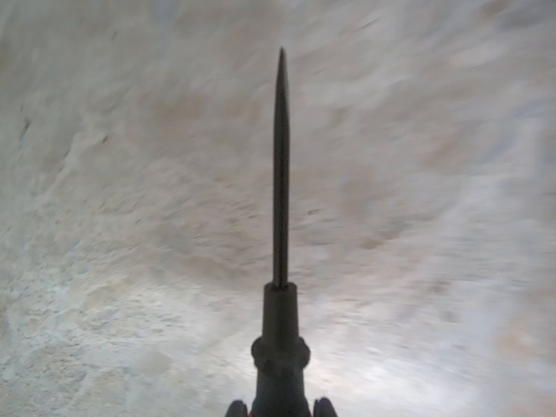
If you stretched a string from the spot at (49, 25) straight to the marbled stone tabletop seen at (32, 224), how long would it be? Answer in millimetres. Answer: 76 mm
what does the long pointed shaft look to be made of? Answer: Dark metal, by the look of it
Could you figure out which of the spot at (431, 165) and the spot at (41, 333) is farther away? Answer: The spot at (41, 333)
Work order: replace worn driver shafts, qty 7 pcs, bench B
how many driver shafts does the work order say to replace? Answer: The work order says to replace 7 pcs.
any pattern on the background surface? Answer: Yes, it has a mottled, marble-like pattern with soft beige and grey patches.
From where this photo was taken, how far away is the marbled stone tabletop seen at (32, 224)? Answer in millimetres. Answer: 142 mm
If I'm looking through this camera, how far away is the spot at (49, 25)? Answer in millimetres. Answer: 132 mm
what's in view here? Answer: A dark, thin pointed tool with a collared base, over a pale mottled surface, with two dark tips at the bottom edge.
